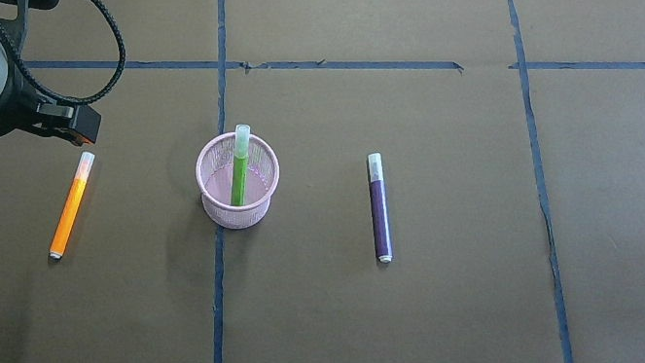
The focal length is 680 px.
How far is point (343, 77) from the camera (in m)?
0.893
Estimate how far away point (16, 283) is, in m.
0.793
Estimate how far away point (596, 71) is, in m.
0.898
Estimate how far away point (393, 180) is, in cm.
84.5
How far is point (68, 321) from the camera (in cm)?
78.4
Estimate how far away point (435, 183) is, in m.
0.845
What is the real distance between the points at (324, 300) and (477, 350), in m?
0.180
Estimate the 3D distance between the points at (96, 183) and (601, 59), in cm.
67.8
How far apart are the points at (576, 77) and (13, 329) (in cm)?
77.2
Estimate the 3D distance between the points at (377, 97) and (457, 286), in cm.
25.6
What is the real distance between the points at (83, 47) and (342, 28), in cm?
34.9
